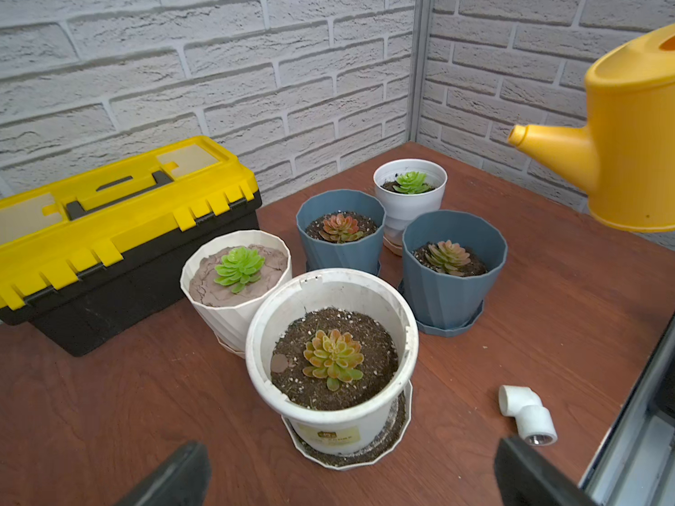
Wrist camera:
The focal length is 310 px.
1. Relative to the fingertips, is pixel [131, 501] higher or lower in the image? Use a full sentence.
Pixel [131, 501] is lower in the image.
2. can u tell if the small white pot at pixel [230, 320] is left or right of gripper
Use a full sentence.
The lateral correction needed for the small white pot at pixel [230, 320] is to the left.
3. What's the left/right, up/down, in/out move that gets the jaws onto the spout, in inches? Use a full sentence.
The fingertips will meet the spout after a gripper-frame move of 7.2 inches to the right, 2.4 inches up and 8.8 inches forward.
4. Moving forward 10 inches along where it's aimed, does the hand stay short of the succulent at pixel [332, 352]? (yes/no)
No.
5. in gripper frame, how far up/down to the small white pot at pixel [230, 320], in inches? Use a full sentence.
The gripper's vertical error to the small white pot at pixel [230, 320], expressed in its own frame, is 4.8 inches down.
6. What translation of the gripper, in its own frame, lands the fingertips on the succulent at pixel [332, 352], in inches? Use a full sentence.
In the end effector's own frame, reaching the succulent at pixel [332, 352] takes a move of 0.9 inches to the left, 4.6 inches down and 7.1 inches forward.
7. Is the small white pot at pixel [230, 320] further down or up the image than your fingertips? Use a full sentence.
The small white pot at pixel [230, 320] is further up in the image.
